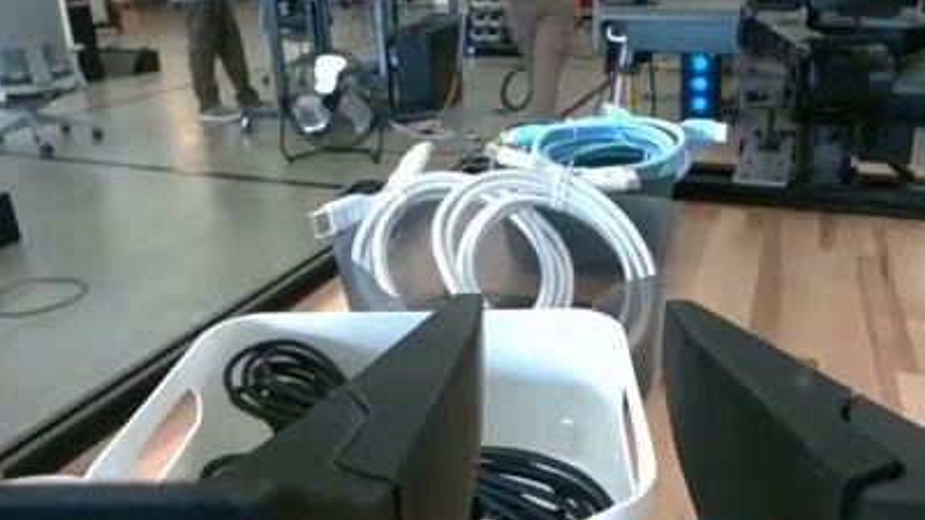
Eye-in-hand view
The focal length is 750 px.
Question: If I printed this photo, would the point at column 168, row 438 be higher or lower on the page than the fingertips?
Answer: lower

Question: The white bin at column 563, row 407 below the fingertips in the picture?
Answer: yep

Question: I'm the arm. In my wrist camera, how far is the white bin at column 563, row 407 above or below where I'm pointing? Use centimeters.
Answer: 13.7 centimetres down

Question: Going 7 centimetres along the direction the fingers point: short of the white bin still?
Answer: yep

